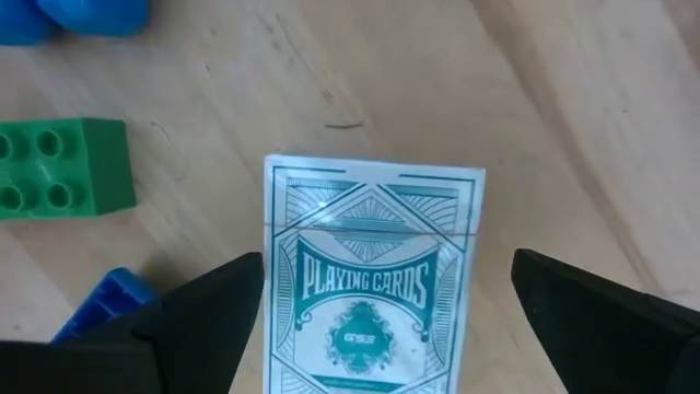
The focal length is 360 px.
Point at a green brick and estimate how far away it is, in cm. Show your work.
Location: (63, 157)
Edges: (62, 119), (68, 216)
Apparent span = √((68 - 62)² + (216 - 119)²) = 97 px
Real span ≈ 3.1 cm
Depth = focal length · real span / apparent span = 360 · 3.1 / 97 = 11.5 cm
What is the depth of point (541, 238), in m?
0.122
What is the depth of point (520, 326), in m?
0.128
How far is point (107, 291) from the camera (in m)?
0.115
